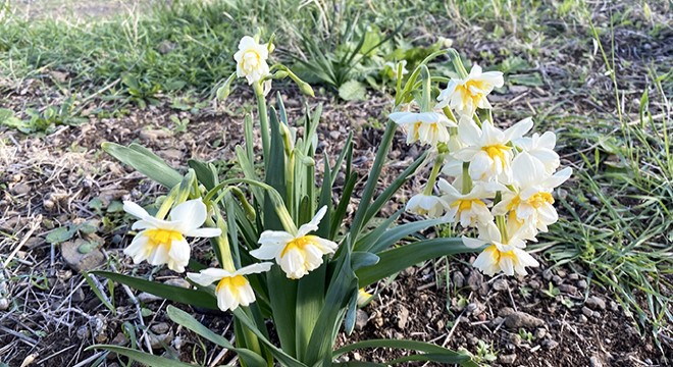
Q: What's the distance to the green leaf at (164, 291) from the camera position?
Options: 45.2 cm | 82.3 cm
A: 45.2 cm
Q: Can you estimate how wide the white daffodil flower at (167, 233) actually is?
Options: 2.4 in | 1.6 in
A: 1.6 in
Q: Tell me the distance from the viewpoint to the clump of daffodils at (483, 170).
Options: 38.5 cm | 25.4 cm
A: 38.5 cm
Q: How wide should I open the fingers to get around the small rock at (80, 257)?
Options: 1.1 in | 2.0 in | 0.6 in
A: 1.1 in
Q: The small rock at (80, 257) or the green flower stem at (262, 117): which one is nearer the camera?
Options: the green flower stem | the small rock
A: the green flower stem
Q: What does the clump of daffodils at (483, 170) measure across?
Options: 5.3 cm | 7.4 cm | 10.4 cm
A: 7.4 cm
